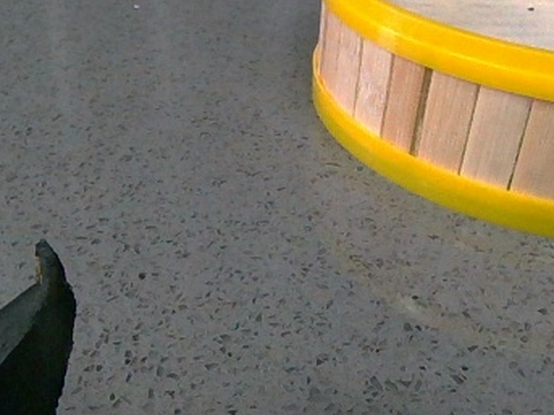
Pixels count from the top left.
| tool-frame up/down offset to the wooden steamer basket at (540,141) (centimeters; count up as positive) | -3.4 |
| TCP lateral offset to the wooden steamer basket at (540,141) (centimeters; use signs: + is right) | 8.0 |
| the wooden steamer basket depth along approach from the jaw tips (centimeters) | 11.4 |
